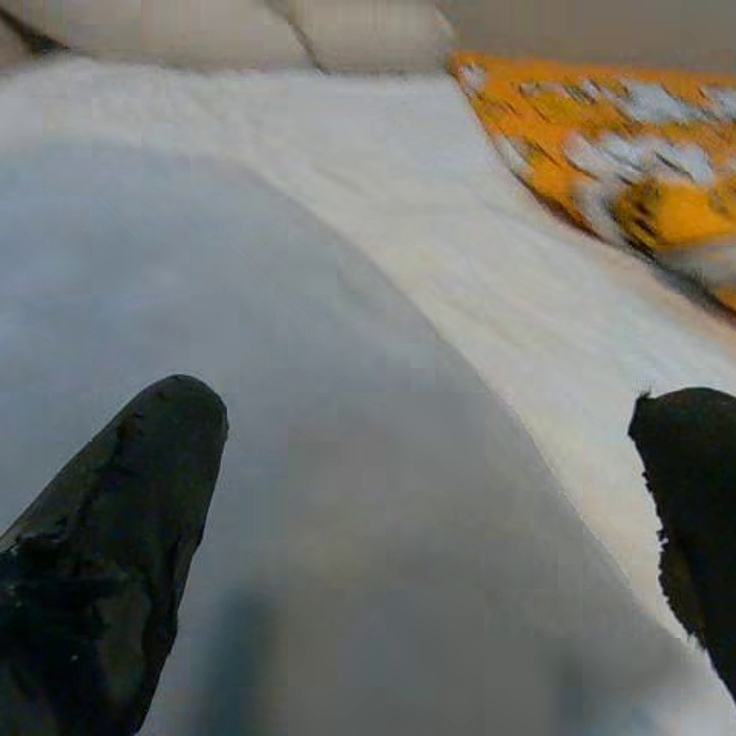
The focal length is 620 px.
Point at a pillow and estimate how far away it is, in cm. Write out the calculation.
Pixel: (405, 26)
Edges: (304, 36), (453, 36)
Apparent size = 453 − 304 = 149 px
True size ≈ 26.6 cm
Distance = focal length × true size / apparent size = 620 × 26.6 / 149 = 110.7 cm
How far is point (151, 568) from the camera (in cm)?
7.0
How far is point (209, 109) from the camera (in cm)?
86.8
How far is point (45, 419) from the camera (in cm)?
16.6
